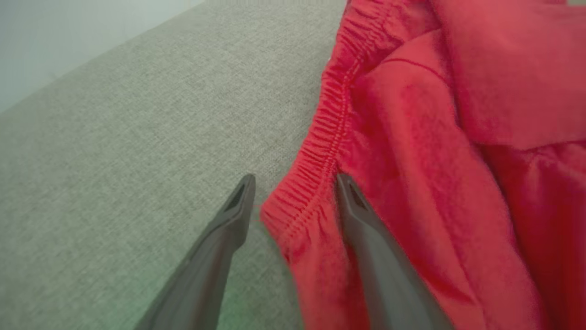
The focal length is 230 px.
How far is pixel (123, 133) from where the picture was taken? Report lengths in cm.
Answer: approx. 13 centimetres
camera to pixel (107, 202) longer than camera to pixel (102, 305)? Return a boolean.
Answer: true
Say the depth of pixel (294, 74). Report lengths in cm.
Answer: approx. 15 centimetres
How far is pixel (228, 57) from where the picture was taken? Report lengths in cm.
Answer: approx. 17 centimetres
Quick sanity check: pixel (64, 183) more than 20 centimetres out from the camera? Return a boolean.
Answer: false
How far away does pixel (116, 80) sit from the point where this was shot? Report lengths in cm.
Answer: approx. 16 centimetres
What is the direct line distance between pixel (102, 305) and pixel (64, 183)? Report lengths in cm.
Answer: approx. 7 centimetres
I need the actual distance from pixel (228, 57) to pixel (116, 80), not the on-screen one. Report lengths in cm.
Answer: approx. 8 centimetres
